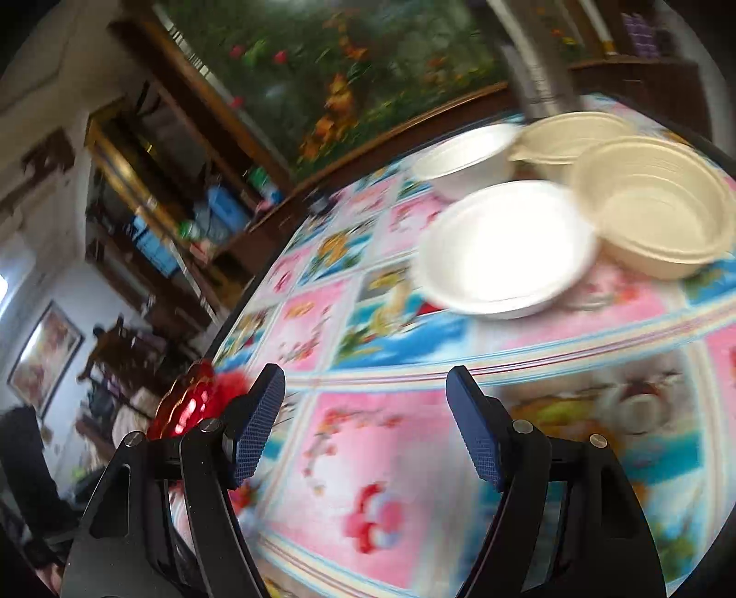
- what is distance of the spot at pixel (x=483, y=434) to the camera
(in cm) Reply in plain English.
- The spot at pixel (x=483, y=434) appears at a camera distance of 7.4 centimetres.
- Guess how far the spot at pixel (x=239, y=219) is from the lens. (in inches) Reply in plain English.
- The spot at pixel (x=239, y=219) appears at a camera distance of 63.6 inches.
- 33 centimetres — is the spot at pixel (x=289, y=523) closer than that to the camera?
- yes
